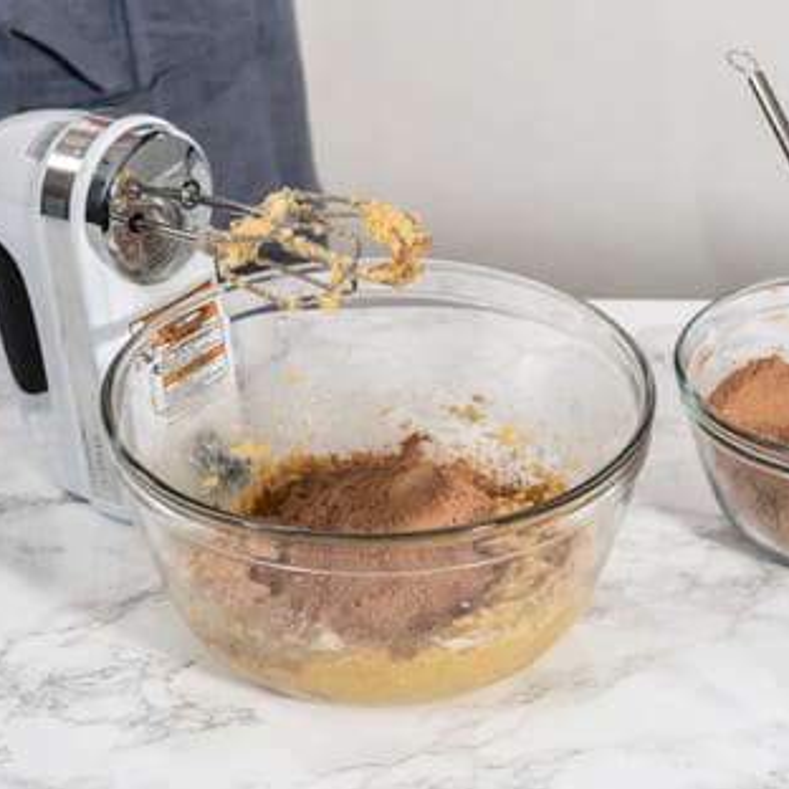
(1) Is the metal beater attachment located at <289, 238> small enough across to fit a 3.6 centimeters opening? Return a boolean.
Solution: false
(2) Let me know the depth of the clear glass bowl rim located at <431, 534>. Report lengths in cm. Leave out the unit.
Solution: 113
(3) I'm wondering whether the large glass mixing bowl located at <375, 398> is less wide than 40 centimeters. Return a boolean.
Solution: true
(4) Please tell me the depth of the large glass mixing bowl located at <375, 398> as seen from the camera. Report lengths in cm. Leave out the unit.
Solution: 134
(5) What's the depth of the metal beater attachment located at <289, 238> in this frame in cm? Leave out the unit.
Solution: 120
